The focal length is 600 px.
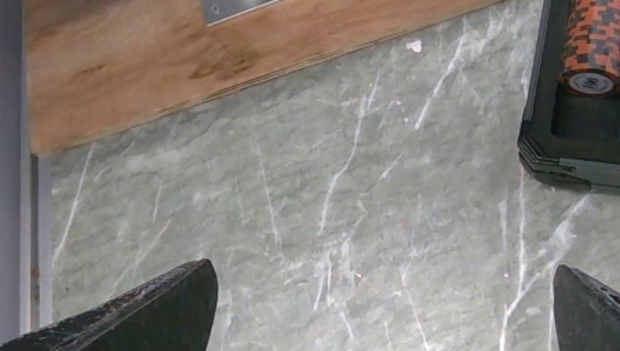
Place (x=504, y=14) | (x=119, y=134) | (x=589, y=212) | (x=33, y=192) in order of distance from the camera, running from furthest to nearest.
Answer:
(x=33, y=192)
(x=119, y=134)
(x=504, y=14)
(x=589, y=212)

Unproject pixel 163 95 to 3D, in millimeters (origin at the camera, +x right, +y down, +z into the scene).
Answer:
(-116, -64, 511)

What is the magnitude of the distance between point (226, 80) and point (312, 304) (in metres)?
0.194

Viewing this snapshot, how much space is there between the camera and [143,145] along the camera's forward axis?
0.516 meters

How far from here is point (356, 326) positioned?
404 mm

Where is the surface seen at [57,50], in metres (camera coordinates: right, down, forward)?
(-0.216, -0.108, 0.564)

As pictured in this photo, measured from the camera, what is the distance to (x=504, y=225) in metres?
0.390

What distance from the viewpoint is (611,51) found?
0.337 m

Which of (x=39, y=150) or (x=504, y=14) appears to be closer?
(x=504, y=14)

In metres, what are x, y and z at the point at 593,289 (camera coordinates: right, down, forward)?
(0.058, 0.023, 0.113)

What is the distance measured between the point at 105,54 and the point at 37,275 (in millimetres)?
195

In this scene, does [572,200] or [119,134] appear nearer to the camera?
[572,200]

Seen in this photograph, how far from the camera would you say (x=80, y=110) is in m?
0.535

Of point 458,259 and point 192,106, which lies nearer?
point 458,259

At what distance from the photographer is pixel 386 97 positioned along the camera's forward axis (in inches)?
17.83

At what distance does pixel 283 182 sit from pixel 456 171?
0.432 ft

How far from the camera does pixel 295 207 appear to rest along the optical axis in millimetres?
450

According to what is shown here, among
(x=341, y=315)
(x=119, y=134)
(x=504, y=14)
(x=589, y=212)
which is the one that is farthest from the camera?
(x=119, y=134)

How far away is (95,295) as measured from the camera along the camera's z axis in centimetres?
48.6

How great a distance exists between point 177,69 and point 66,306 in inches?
8.12

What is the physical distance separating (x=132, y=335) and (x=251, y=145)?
37.3cm

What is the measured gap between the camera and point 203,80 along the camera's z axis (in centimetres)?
50.2

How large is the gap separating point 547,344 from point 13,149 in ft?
1.635
